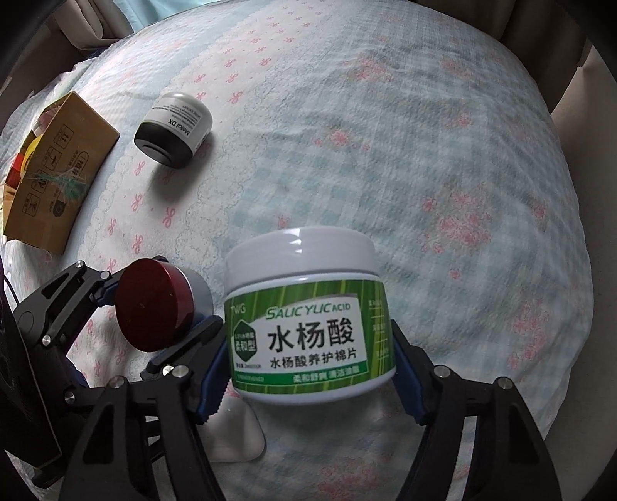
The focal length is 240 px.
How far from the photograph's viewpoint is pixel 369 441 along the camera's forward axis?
10.4 centimetres

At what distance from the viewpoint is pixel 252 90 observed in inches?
6.56

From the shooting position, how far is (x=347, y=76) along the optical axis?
0.159 m

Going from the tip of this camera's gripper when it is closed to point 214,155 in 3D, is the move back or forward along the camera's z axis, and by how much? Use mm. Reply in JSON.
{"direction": "forward", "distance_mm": 29}

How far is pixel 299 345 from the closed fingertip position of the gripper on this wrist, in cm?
6.6

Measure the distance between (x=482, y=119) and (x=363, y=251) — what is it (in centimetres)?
18.9

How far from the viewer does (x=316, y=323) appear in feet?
0.217

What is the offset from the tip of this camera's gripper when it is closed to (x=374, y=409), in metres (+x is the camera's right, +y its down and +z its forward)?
(0.035, 0.044, -0.021)

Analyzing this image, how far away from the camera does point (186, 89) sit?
18.1 centimetres

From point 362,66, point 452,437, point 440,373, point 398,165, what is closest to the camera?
point 452,437

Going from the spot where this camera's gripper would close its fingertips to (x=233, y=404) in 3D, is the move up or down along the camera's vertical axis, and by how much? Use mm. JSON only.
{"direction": "down", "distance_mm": 44}

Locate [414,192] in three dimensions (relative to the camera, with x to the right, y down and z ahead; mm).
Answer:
(66, -44, 132)

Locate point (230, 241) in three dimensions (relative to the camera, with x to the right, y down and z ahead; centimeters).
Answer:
(-4.9, -1.4, 14.1)

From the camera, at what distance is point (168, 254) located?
148mm

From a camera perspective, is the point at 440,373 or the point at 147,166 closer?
the point at 440,373

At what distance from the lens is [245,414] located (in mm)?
109

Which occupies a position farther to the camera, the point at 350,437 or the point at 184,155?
the point at 184,155

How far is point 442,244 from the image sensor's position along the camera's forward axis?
4.84 inches

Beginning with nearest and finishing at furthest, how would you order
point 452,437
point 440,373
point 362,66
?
point 452,437, point 440,373, point 362,66

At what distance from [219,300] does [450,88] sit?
0.269m

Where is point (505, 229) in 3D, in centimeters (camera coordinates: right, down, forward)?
(13.3, -2.2, 11.7)

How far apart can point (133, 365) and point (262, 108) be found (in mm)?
228

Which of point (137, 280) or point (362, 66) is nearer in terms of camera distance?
point (137, 280)

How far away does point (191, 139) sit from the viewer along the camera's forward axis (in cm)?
13.8

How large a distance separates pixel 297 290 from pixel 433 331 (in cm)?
9.0

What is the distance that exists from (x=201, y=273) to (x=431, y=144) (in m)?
0.181

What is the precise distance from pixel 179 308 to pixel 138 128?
136mm
